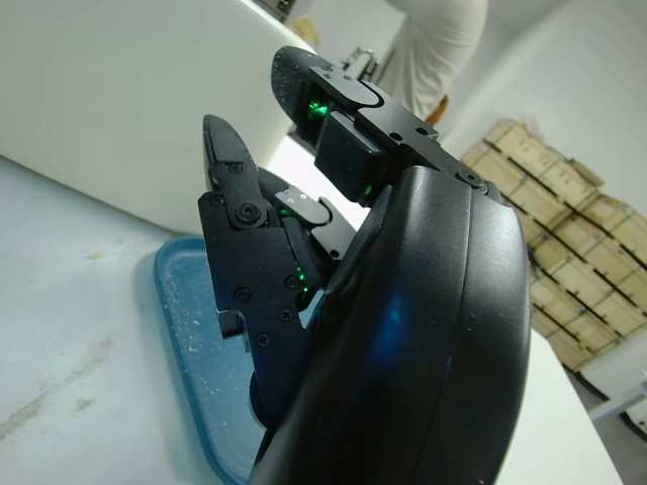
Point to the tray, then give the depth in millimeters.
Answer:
(188, 333), 201 millimeters

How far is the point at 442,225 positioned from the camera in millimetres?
63

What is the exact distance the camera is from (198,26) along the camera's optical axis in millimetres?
180

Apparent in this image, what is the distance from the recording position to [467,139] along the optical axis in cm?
342.4

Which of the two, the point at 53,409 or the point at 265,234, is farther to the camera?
the point at 53,409

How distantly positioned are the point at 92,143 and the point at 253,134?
11.1 centimetres

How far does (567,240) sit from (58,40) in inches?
147.68

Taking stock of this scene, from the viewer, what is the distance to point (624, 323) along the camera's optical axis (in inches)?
106.39

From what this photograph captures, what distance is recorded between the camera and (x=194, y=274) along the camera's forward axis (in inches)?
9.23

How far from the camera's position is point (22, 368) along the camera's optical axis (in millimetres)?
142

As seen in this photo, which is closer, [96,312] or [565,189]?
[96,312]

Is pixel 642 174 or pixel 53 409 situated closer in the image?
pixel 53 409

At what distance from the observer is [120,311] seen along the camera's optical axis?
18.9cm

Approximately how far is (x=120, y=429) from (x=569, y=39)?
4221mm

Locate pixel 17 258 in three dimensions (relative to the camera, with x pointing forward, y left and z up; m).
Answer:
(0.174, 0.173, -0.012)

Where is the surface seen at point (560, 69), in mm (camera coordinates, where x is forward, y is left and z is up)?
(2906, -2422, 1645)

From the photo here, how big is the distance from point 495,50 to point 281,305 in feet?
13.959

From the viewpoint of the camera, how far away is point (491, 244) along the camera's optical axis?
6.4 centimetres
